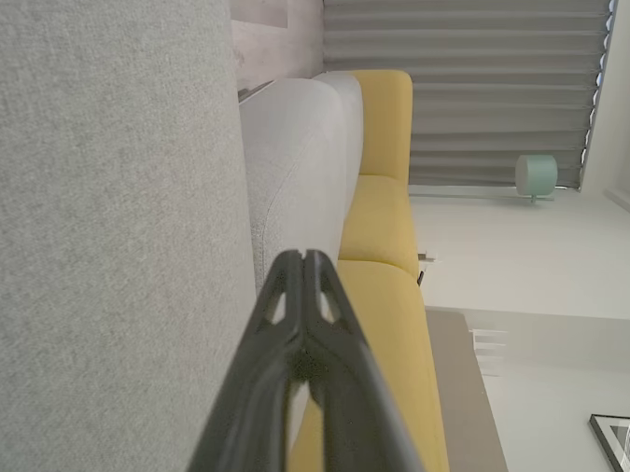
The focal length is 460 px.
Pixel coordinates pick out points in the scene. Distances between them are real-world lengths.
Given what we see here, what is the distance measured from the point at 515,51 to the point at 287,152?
3031mm

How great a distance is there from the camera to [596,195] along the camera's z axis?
341.2 cm

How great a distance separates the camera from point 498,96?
10.973 feet

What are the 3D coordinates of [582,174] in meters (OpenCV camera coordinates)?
(2.015, -0.462, 3.470)

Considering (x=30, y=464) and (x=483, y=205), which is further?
(x=483, y=205)

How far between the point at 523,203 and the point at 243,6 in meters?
2.531

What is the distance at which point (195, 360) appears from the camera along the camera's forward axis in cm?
25.9

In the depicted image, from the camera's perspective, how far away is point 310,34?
9.171 feet

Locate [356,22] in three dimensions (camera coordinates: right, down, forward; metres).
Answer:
(0.294, -1.536, 3.257)

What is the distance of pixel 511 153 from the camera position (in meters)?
3.499

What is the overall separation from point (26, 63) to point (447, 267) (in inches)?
93.46

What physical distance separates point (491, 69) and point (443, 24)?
46.9cm

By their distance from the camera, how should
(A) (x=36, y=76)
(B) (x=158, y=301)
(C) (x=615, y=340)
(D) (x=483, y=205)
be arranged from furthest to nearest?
(D) (x=483, y=205) → (C) (x=615, y=340) → (B) (x=158, y=301) → (A) (x=36, y=76)

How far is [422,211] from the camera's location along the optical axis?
3.118 metres

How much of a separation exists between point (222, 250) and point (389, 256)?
1.534 meters

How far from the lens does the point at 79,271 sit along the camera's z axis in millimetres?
157

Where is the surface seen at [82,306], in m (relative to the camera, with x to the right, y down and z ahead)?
(-0.083, 0.025, 0.160)

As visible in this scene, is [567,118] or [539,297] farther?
[567,118]

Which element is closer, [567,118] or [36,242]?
[36,242]

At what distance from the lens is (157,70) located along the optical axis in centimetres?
20.8

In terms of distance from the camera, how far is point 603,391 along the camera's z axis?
1.900 m

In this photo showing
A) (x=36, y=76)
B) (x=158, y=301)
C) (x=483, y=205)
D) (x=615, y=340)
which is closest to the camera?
(x=36, y=76)

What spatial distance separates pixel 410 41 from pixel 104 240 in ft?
11.433
